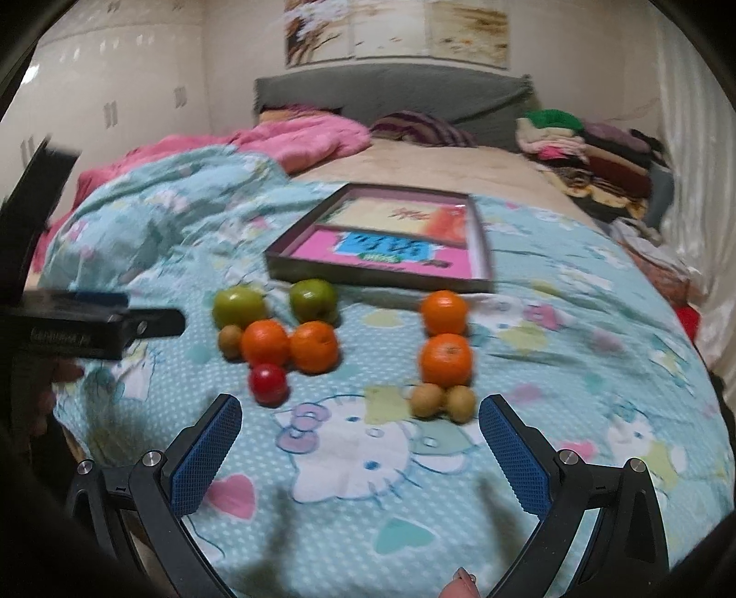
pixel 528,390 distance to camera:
16.9 centimetres.
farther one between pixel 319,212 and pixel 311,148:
Pixel 311,148.
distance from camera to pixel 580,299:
23.9 centimetres.
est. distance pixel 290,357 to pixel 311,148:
80.3 centimetres.
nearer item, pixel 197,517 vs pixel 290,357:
Pixel 197,517.
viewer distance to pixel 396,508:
12.1 centimetres.
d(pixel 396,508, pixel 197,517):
11.4 centimetres.
